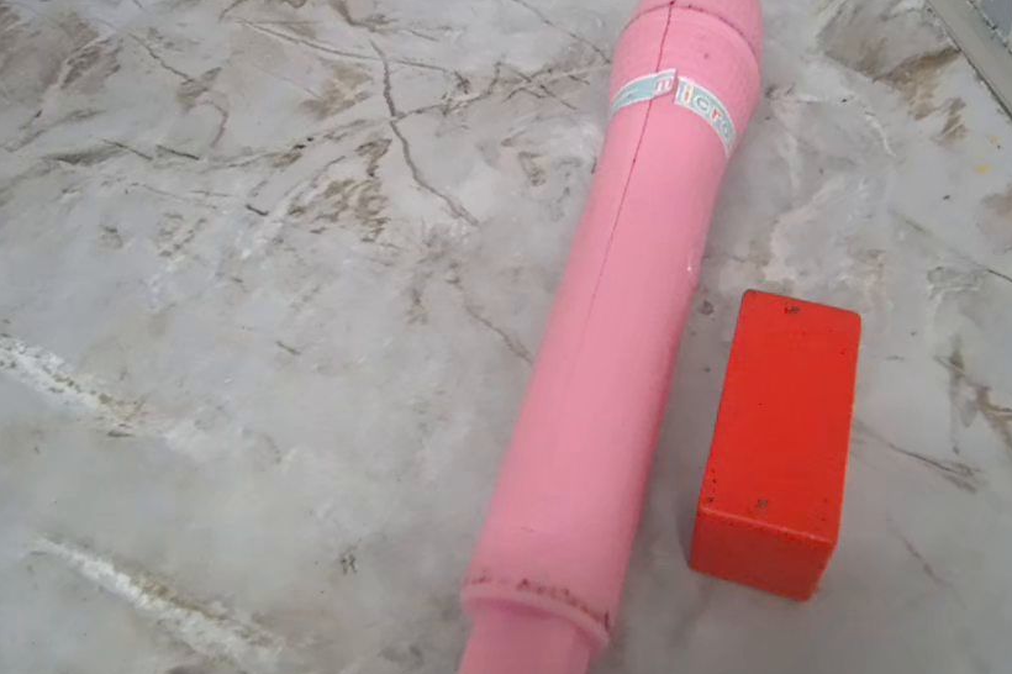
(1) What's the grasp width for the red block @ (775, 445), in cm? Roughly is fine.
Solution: About 3 cm
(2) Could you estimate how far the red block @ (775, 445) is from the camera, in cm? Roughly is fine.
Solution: About 18 cm
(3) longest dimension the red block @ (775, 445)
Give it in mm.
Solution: About 62 mm
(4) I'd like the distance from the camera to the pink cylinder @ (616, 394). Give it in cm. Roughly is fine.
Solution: About 18 cm
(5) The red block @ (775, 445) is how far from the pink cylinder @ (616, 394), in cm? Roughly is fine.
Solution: About 4 cm
